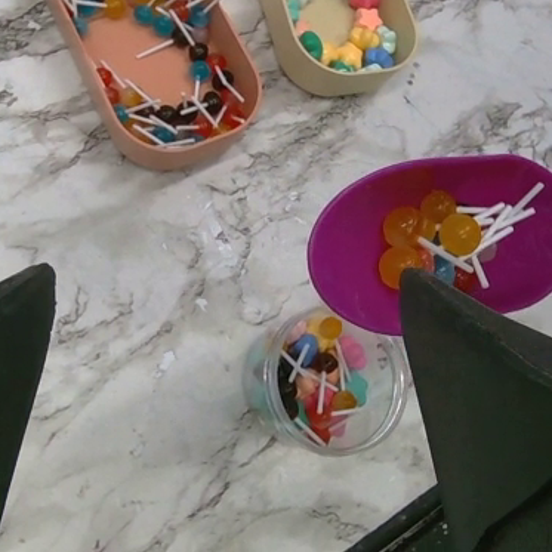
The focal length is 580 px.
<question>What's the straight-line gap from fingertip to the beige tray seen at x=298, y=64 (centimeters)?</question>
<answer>29.3</answer>
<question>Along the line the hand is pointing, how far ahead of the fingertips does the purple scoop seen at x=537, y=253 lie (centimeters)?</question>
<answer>5.1</answer>
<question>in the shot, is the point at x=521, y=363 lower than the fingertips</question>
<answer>yes</answer>
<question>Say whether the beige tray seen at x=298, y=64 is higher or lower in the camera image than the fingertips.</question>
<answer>higher</answer>
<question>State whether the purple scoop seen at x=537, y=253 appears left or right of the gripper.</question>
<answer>right</answer>
